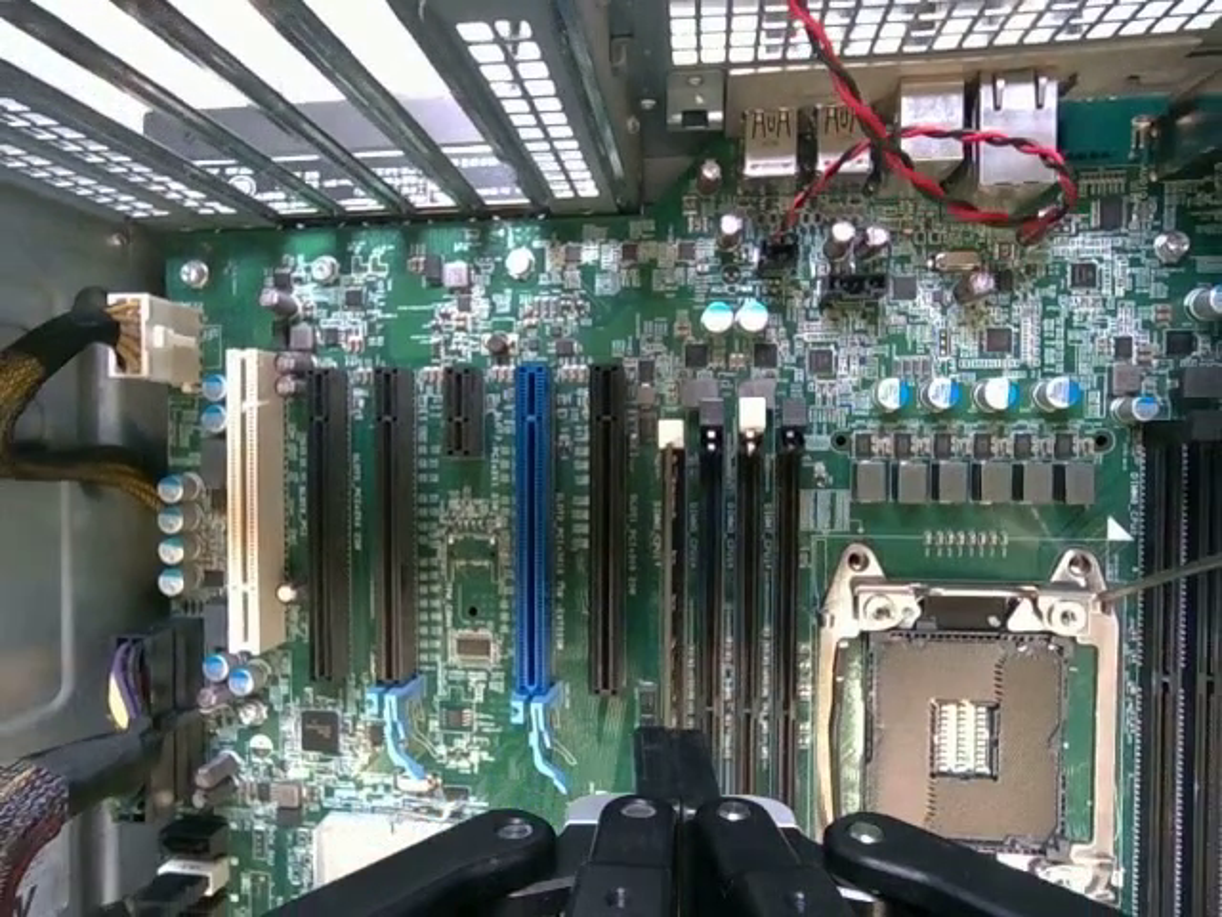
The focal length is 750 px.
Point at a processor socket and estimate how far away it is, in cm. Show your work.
Pixel: (965, 736)
Edge pixels: (813, 715), (1117, 724)
Span in pixels = √((1117 − 813)² + (724 − 715)²) = 304 px
Real span ≈ 7.8 cm
Distance = focal length × real span / span in pixels = 750 × 7.8 / 304 = 19.2 cm
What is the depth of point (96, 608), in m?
0.21
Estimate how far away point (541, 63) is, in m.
0.13
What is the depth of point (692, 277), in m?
0.21
